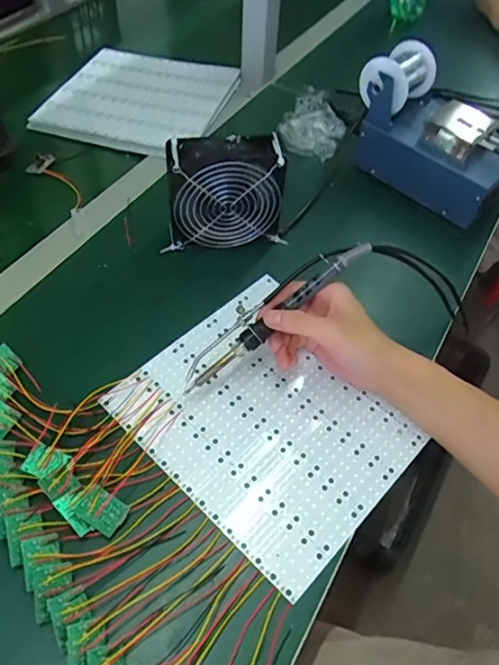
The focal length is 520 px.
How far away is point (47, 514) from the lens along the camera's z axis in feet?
1.353

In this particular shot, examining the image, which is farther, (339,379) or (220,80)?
(220,80)

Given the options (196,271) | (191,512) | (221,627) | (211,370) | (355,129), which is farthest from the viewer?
(355,129)

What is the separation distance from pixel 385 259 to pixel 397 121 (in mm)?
240

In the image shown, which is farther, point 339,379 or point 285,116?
point 285,116

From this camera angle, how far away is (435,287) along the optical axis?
0.527 metres

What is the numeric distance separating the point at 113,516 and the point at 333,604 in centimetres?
79.2

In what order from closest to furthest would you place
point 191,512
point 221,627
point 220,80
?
point 221,627
point 191,512
point 220,80

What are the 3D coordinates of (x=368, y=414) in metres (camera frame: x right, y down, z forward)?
(0.112, 0.078, 0.494)

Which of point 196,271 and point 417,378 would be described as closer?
point 417,378

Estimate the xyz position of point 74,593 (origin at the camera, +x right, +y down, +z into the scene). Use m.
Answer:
(-0.126, 0.188, 0.378)

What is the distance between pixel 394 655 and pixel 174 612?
0.261 m

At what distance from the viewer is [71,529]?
40.4 centimetres

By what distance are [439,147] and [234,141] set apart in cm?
26.6

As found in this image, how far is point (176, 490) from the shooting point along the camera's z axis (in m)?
0.438

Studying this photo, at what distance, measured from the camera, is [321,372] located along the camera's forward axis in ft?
1.695

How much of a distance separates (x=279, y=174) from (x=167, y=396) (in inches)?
9.86

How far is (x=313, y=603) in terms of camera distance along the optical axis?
0.399m

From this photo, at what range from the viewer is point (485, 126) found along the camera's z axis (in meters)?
0.631

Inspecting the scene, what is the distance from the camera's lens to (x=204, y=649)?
0.378 meters

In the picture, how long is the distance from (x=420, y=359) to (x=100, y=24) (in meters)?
1.096

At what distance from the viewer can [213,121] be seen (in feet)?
2.413

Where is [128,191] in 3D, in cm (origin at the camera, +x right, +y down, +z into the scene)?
(-15.1, -17.6, 65.6)
